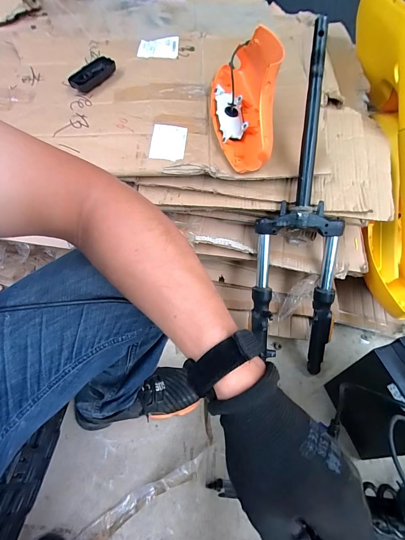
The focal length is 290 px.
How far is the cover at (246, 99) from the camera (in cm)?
58.0
